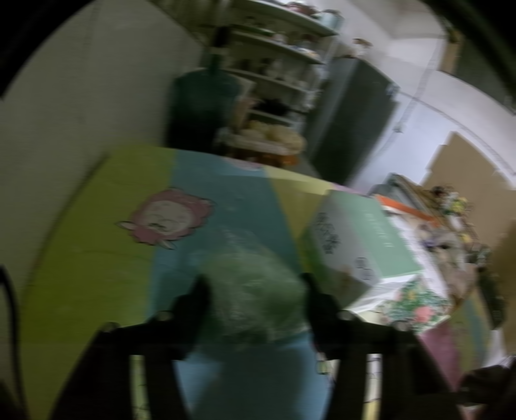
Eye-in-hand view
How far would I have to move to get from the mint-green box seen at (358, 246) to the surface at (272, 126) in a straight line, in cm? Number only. 120.1
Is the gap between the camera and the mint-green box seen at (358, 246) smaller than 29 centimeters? Yes
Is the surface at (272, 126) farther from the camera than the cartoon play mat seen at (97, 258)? Yes
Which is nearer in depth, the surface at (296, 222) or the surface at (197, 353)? surface at (197, 353)
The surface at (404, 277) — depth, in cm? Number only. 11.1
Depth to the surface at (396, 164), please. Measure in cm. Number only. 158.7
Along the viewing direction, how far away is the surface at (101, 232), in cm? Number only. 13.3
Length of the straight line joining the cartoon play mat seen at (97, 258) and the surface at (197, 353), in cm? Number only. 10.4
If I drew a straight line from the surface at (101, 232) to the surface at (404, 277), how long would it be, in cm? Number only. 24.6
